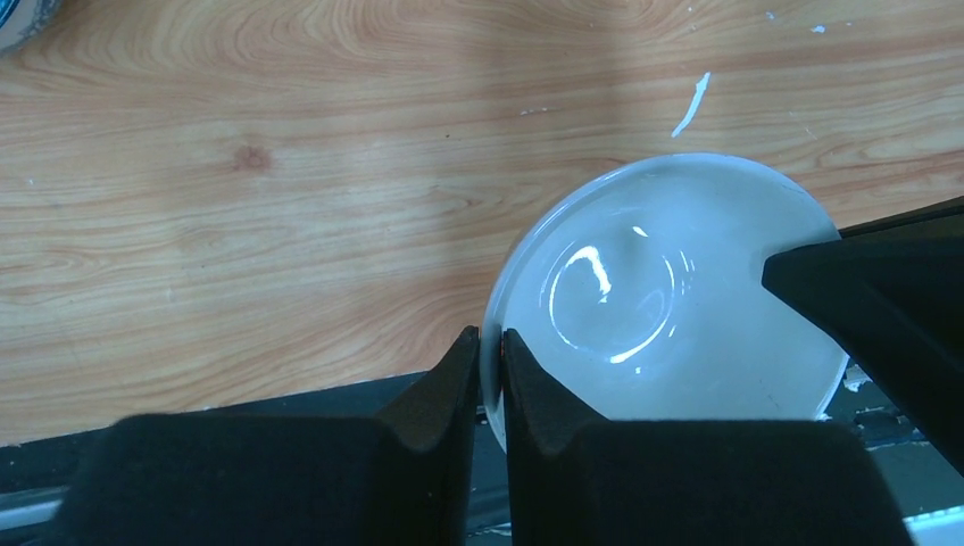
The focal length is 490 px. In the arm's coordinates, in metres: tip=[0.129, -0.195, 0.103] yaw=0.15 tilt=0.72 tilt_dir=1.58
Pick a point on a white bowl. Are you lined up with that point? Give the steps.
White bowl: pixel (647, 317)
Going straight down, the gripper lands at: (466, 283)
Error right in the picture ≈ 0.066 m
Error up in the picture ≈ -0.003 m
Picture right, in the arm's axes = (cos(yaw), sin(yaw)) = (cos(0.15), sin(0.15)) = (0.989, 0.149)
Picture up, in the arm's axes = (-sin(yaw), cos(yaw)) = (-0.149, 0.989)
Move = error right * picture right + error up * picture up = 0.066 * (0.989, 0.149) + (-0.003) * (-0.149, 0.989) = (0.066, 0.007) m
Goal = tip + move = (0.129, -0.195) + (0.066, 0.007) = (0.195, -0.188) m
Distance to move = sqrt(0.066^2 + 0.007^2) = 0.066 m
Lined up (within 0.02 m)? 0.066 >= 0.02, so no
